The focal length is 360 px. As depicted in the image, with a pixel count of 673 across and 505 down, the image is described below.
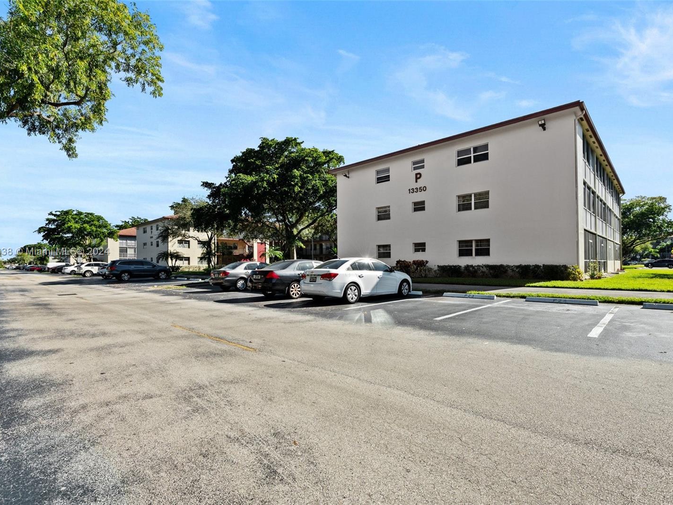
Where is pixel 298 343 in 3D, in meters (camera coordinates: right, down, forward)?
(-0.67, 1.62, 6.34)

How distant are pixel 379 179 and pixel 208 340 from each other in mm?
23176

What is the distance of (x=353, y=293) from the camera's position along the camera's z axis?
11.9 m

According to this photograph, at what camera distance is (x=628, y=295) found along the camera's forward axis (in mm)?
12696

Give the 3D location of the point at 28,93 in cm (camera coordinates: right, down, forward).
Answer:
(-1088, -561, 1263)

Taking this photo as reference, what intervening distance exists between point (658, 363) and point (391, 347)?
3711 mm

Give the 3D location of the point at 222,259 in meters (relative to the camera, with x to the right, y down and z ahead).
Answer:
(-19.21, 1.11, 60.08)

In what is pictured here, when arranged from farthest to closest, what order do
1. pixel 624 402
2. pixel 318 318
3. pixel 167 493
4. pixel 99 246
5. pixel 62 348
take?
pixel 99 246 → pixel 318 318 → pixel 62 348 → pixel 624 402 → pixel 167 493

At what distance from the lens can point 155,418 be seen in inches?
133

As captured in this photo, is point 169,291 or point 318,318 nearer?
point 318,318

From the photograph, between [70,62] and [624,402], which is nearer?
[624,402]

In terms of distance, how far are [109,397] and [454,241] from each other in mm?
22055

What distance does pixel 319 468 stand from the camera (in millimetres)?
2535

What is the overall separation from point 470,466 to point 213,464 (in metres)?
1.86

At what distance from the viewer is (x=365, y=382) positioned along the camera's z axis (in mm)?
4312

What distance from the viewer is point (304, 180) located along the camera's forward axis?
95.8 ft

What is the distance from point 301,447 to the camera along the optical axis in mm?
2828

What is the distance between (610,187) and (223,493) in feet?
134

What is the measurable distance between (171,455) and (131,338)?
5080 mm

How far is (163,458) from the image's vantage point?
2696mm

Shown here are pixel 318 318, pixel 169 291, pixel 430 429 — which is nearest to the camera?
pixel 430 429

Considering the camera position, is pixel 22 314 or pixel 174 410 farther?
pixel 22 314

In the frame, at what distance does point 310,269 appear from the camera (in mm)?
12509
